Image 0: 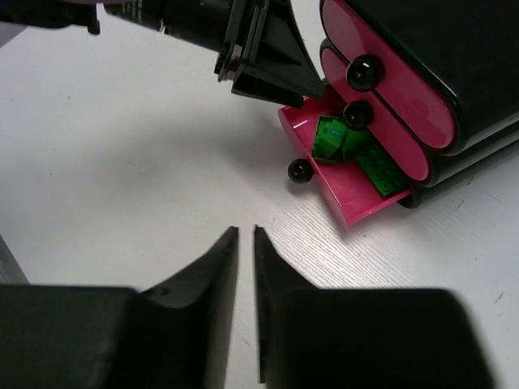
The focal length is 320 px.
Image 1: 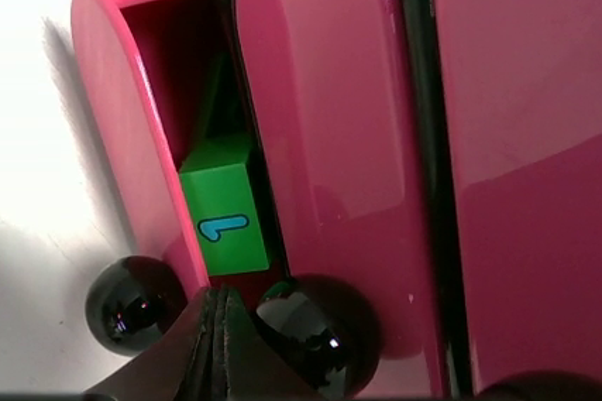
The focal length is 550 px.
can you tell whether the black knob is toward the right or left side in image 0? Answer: Right.
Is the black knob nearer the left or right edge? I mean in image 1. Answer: Left.
